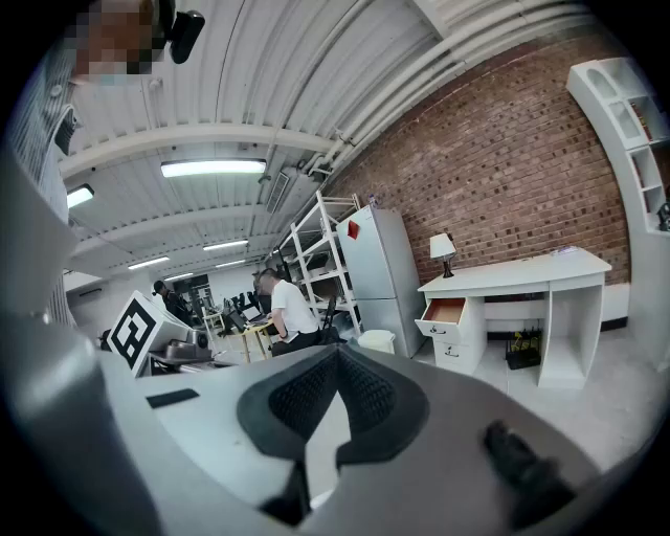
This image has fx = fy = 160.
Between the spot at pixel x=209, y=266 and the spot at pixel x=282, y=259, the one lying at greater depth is the spot at pixel x=209, y=266.
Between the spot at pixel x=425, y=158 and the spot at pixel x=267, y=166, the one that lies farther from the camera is the spot at pixel x=267, y=166.
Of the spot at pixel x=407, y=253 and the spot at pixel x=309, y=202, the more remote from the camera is the spot at pixel x=309, y=202.
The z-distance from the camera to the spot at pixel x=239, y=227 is 3.97 metres.
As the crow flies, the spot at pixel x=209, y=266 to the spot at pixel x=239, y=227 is 1.54 metres.
